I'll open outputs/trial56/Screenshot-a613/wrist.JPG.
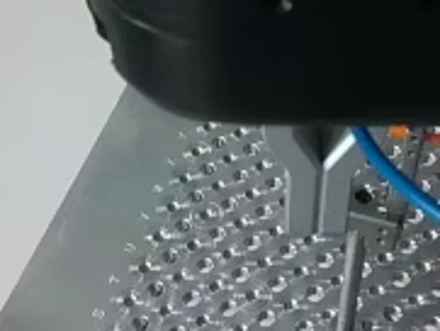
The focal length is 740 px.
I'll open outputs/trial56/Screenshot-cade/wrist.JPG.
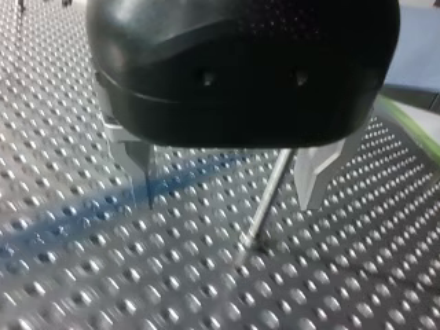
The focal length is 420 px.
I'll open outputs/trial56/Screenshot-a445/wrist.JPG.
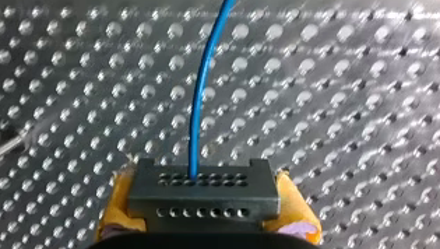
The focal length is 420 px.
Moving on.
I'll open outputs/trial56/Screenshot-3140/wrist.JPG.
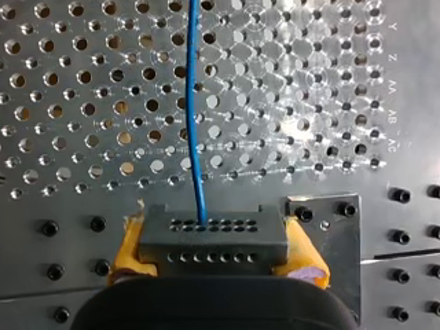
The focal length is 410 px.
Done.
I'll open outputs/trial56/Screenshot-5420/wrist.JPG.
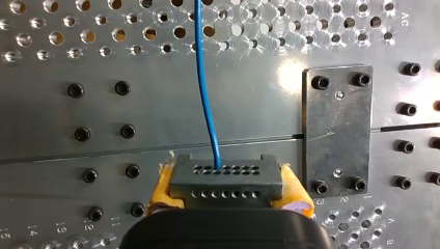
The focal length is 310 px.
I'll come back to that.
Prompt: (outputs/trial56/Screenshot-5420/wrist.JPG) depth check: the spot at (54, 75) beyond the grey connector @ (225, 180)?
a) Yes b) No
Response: a) Yes

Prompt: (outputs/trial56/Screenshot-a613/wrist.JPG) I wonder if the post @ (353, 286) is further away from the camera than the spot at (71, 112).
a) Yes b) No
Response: b) No

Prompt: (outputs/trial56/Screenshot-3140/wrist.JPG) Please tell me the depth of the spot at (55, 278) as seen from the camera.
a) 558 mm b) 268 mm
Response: b) 268 mm

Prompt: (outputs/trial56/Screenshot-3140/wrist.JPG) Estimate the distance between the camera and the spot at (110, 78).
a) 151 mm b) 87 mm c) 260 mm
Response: c) 260 mm

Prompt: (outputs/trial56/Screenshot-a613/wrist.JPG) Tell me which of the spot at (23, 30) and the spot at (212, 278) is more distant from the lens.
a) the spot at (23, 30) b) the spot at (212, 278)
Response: a) the spot at (23, 30)

